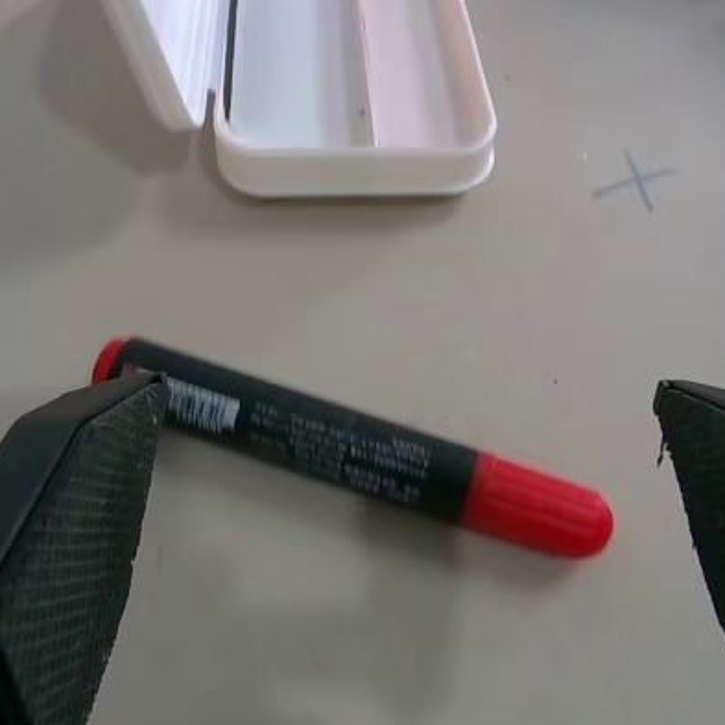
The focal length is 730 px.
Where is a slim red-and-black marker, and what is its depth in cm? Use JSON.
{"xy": [436, 478], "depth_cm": 15.6}
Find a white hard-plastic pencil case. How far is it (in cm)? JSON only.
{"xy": [321, 21], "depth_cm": 26.2}
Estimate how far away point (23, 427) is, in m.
0.075
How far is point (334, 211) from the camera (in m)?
0.214
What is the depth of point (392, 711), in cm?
14.1
